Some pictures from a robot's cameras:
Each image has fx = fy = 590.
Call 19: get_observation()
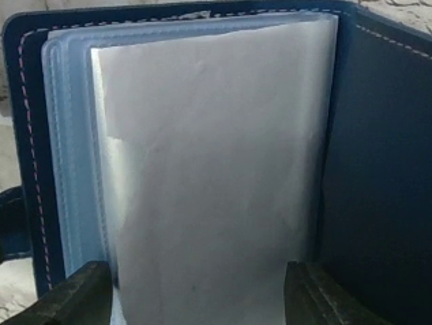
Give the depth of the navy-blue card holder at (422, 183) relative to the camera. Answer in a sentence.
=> Its depth is about 11.2 cm.
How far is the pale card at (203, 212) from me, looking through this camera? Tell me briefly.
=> Maybe 14.0 cm.
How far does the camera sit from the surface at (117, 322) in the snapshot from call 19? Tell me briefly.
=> 14.4 cm or so.
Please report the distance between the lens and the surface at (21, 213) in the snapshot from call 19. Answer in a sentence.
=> I'd estimate 13.8 cm.
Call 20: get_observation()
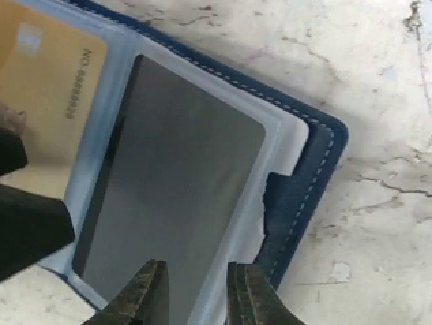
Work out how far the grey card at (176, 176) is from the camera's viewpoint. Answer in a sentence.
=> I'd estimate 18.9 cm.
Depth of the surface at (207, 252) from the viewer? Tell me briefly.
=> Somewhere near 18.8 cm.
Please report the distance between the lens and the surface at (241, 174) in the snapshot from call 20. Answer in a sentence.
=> It's about 17.8 cm away.
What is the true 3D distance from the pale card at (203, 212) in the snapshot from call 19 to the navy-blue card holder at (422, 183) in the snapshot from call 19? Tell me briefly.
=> ~5.1 cm
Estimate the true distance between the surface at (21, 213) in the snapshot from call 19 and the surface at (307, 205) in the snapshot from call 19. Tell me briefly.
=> Around 7.0 cm, point to point.
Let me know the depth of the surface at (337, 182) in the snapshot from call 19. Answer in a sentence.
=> Its depth is about 14.1 cm.
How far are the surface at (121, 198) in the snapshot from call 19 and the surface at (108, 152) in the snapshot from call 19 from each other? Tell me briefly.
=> Roughly 1.1 cm in a straight line.
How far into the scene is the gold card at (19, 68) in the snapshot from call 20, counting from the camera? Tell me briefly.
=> 20.3 cm or so.
